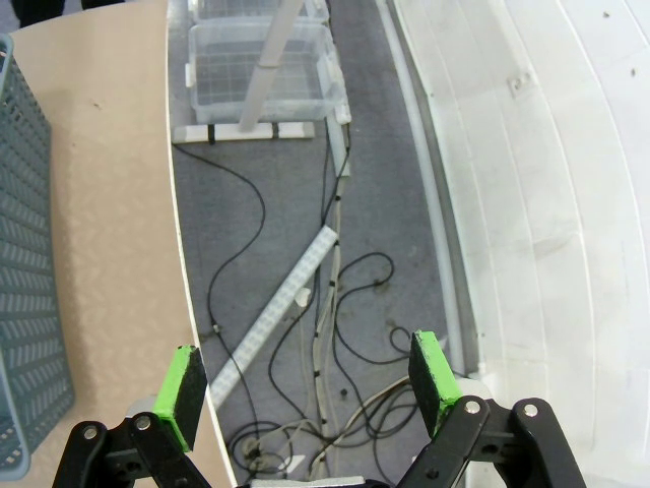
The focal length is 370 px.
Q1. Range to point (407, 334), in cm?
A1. about 132.9 cm

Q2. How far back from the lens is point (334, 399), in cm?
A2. about 121.2 cm

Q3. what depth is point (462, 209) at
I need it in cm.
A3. about 133.0 cm

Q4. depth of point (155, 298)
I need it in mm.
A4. about 291 mm

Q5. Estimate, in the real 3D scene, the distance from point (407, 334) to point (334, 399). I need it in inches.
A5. about 14.1 in

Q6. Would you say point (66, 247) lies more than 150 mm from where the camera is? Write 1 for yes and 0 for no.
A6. 1

